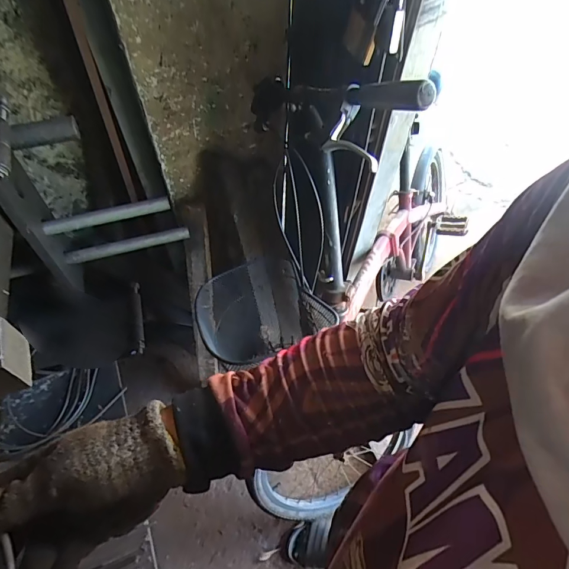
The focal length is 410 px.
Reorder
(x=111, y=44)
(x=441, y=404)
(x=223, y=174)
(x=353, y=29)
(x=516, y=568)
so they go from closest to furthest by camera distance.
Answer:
(x=516, y=568) < (x=441, y=404) < (x=353, y=29) < (x=111, y=44) < (x=223, y=174)

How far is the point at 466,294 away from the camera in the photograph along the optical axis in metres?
0.246

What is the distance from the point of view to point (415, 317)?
287mm

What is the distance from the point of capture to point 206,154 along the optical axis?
3.077ft

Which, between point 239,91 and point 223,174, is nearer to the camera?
point 239,91

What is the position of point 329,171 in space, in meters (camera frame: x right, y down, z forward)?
(0.077, -0.196, 0.702)

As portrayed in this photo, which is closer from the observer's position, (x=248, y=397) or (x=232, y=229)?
(x=248, y=397)

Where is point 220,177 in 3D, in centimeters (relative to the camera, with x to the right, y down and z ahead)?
(-15.4, -25.9, 98.6)

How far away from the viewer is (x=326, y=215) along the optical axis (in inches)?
29.45

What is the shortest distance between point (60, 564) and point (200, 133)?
0.801 metres

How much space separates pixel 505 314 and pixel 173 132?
0.840m

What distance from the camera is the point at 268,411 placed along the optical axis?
323 millimetres

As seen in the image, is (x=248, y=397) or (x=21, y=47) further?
(x=21, y=47)

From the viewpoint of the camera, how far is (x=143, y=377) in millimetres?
1307

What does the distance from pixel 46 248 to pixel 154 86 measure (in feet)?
1.182

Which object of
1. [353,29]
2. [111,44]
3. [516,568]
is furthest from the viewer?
[111,44]

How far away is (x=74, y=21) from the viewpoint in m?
0.675

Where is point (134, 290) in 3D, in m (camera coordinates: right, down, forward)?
(-0.380, 0.014, 1.030)

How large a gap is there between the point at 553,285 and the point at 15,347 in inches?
15.46

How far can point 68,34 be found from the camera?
27.44 inches

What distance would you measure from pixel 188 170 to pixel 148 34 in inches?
11.95

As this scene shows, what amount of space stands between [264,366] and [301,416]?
5.1 centimetres

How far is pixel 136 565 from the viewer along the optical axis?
72.2 centimetres
